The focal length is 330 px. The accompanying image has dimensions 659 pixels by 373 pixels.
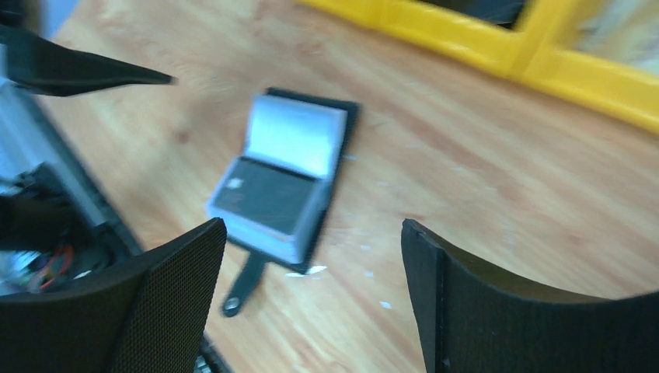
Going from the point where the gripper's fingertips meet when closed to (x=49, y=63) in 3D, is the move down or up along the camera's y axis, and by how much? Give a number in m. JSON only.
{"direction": "up", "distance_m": 0.085}

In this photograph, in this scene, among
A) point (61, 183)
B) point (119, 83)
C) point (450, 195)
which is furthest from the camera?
point (61, 183)

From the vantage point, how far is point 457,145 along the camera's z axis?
0.875ft

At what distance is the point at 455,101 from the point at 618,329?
0.26 meters

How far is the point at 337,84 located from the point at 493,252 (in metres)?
0.20

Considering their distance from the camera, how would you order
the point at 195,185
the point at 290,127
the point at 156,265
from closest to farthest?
1. the point at 156,265
2. the point at 290,127
3. the point at 195,185

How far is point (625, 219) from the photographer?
0.22 metres

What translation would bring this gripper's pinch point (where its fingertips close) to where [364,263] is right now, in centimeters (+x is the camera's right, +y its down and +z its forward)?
(3.7, 4.5, 12.2)

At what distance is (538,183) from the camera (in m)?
0.24

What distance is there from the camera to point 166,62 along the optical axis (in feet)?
1.34

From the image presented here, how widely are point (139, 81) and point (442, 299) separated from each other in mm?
237

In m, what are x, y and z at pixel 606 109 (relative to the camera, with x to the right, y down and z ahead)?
(0.181, -0.048, 0.214)

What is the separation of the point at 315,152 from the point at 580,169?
0.20 m

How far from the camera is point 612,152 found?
22.9 cm

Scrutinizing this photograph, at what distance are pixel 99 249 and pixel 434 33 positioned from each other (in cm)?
40.0

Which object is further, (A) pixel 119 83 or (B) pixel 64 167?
(B) pixel 64 167

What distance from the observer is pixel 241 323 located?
0.30m

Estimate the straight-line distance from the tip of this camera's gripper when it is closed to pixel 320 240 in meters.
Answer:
0.14

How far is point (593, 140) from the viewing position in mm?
235

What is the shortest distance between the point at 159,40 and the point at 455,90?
0.37 metres

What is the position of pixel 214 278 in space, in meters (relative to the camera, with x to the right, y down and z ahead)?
(-0.045, 0.038, 0.135)

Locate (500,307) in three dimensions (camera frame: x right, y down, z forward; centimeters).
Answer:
(3.4, 2.4, 6.5)

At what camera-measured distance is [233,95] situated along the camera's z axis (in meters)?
0.36

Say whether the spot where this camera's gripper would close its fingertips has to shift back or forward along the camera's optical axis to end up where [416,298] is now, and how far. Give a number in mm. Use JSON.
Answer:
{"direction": "back", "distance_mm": 24}

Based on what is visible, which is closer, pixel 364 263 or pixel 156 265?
pixel 156 265

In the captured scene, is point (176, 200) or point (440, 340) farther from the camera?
point (176, 200)

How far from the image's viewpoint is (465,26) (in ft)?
0.79
